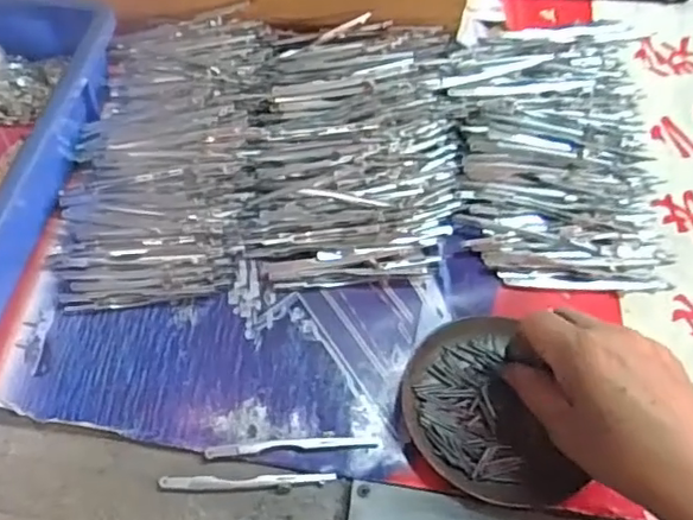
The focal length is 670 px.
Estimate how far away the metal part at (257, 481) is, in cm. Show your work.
Edge pixels: (157, 484), (335, 479)
Real size ≈ 10.5 cm
Size in the image = √((335 − 157)² + (484 − 479)²) = 178 px
Distance from the camera = focal length × real size ÷ size in the image = 670 × 10.5 ÷ 178 = 39.5 cm
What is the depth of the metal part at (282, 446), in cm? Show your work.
Edge pixels: (203, 453), (380, 439)
Real size ≈ 10.8 cm
Size in the image = √((380 − 203)² + (453 − 439)²) = 178 px
Distance from the camera = focal length × real size ÷ size in the image = 670 × 10.8 ÷ 178 = 40.7 cm
